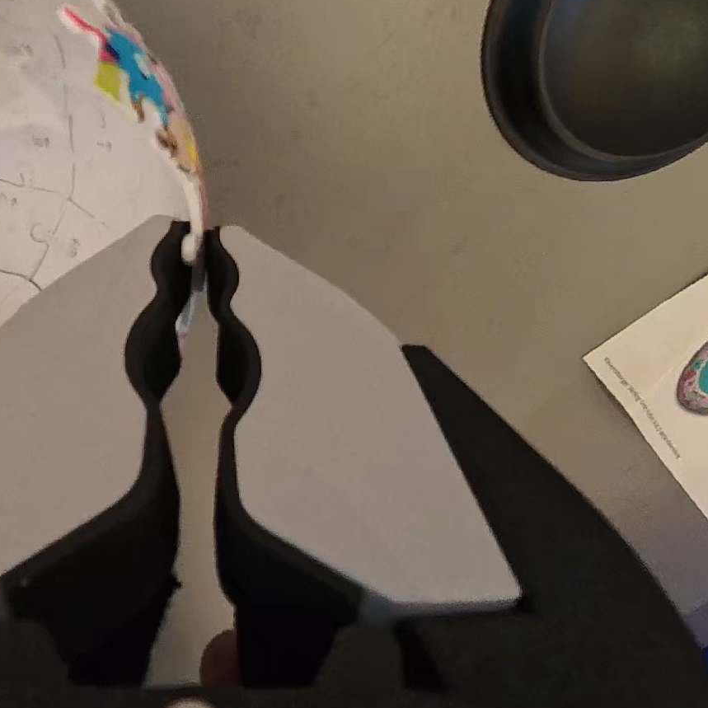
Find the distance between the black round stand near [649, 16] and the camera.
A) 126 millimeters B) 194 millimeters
B)

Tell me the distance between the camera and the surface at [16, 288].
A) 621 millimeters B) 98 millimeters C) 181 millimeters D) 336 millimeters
C)

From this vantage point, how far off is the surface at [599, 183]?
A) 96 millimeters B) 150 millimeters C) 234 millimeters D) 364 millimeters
C)

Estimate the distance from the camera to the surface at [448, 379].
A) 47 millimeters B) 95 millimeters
B)

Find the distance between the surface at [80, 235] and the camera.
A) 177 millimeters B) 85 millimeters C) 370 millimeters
A)

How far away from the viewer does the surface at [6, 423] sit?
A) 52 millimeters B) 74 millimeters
B)

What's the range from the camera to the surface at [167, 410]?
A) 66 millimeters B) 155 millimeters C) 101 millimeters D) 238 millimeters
D)

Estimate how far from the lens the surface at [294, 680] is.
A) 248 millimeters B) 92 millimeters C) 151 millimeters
A)

